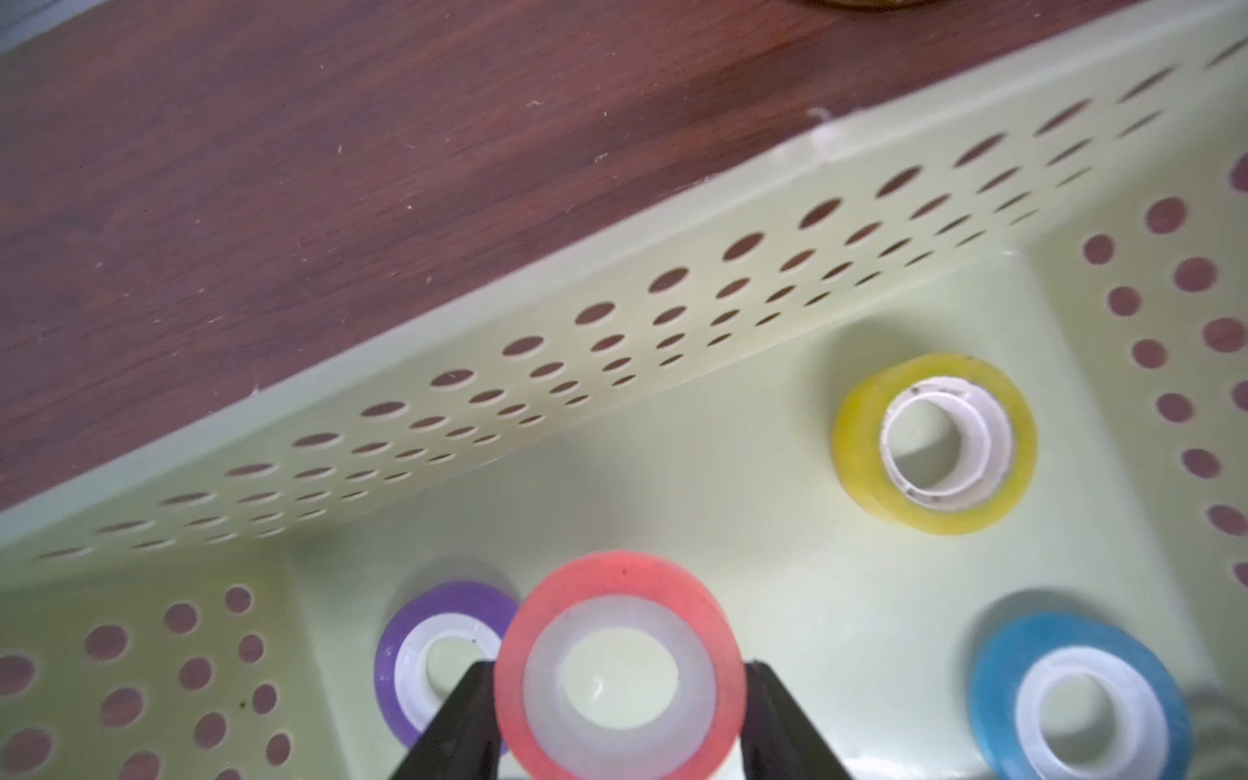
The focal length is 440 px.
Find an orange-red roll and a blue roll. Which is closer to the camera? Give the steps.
Orange-red roll: pixel (607, 574), depth ≈ 8.2 cm
Blue roll: pixel (992, 667), depth ≈ 13.5 cm
Depths: 8.2 < 13.5
Closer: orange-red roll
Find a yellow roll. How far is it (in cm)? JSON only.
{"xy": [871, 467], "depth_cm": 13.0}
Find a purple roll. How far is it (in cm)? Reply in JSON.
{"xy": [446, 602], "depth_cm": 14.5}
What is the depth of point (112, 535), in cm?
9.1
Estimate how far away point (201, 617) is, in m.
0.12
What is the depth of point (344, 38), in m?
0.18
